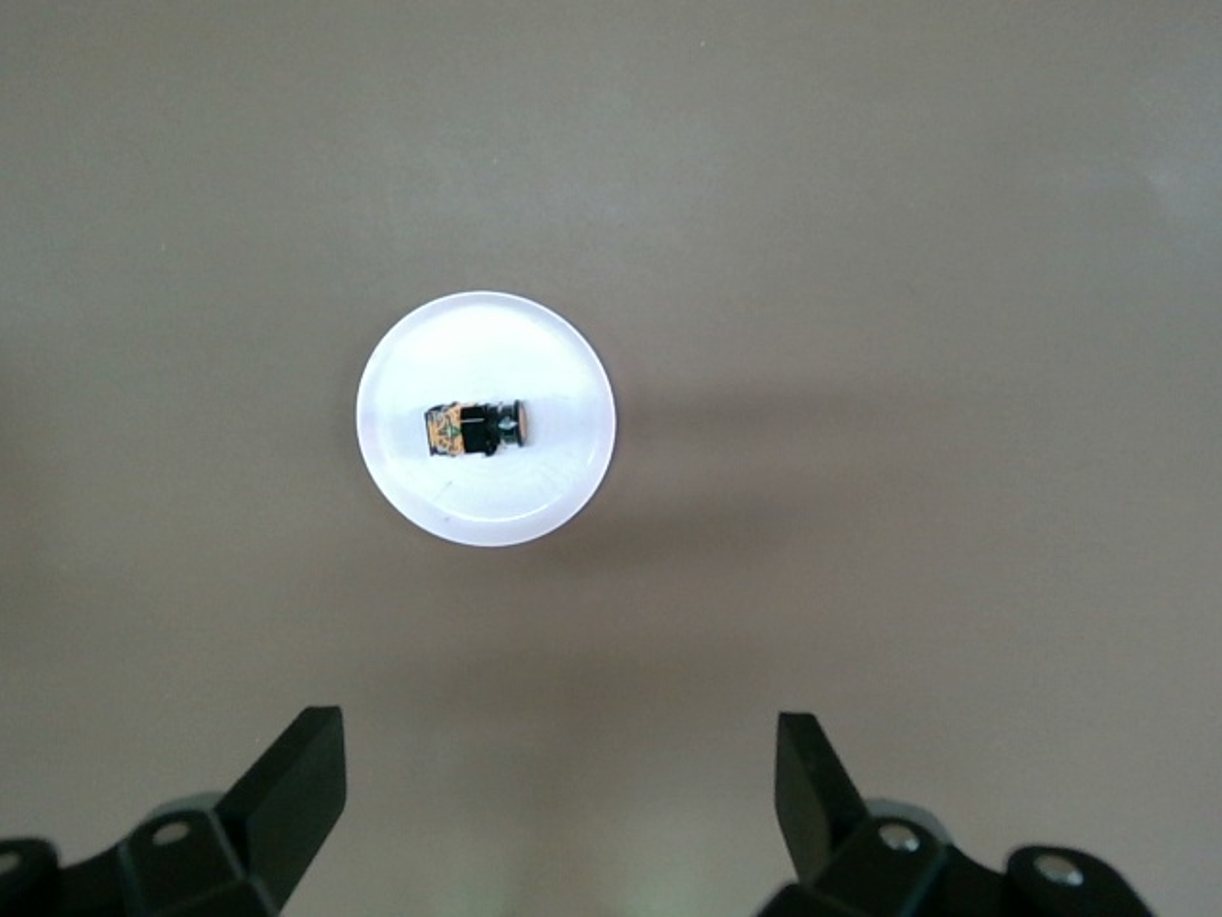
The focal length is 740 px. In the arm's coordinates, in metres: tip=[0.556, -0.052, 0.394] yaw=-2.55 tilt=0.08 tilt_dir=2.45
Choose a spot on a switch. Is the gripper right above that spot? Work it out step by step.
Switch: at (474, 426)
Where the gripper would land: (582, 440)
Offset right in the image ≈ -0.076 m
Offset up in the image ≈ 0.015 m
Image right, in the arm's axes = (cos(yaw), sin(yaw)) = (cos(-2.55), sin(-2.55)) = (-0.830, -0.558)
Image up, in the arm's axes = (-sin(yaw), cos(yaw)) = (0.558, -0.830)
Move = offset right * image right + offset up * image up = -0.076 * (-0.830, -0.558) + 0.015 * (0.558, -0.830) = (0.071, 0.030) m
New position = tip + move = (0.556, -0.052) + (0.071, 0.030) = (0.627, -0.022) m
Length of the move = sqrt(0.071^2 + 0.030^2) = 0.077 m
Lined up (within 0.02 m)? 0.077 >= 0.02, so no
